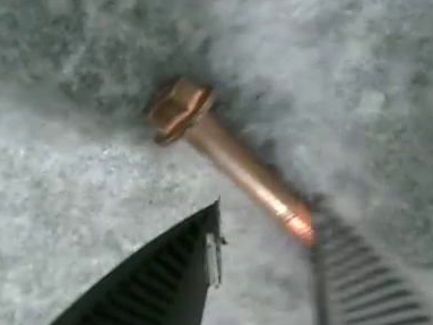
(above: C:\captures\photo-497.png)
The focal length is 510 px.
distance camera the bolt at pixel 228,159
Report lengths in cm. ~13.2 centimeters
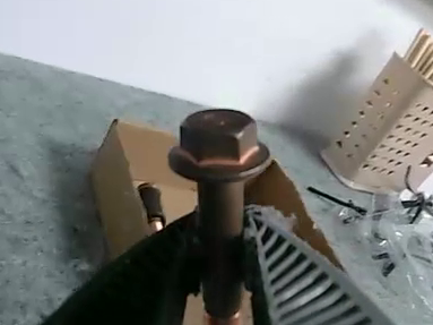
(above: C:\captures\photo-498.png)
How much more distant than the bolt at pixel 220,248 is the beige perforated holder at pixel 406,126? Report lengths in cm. ~42.5 centimeters
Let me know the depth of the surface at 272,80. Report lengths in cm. ~57.5 centimeters
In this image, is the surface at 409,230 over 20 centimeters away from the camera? yep
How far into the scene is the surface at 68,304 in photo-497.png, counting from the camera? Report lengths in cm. ~14.8 centimeters
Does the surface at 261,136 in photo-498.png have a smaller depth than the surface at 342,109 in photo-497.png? nope
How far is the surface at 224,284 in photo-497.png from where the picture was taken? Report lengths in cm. ~14.9 centimeters
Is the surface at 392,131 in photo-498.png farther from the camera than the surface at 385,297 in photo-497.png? yep
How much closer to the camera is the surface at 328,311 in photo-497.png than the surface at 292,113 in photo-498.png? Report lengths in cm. 53.2 centimeters
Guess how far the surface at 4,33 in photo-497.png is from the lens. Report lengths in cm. ~12.3 centimeters
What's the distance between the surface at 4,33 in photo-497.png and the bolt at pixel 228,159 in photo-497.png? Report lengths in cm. ~6.2 centimeters
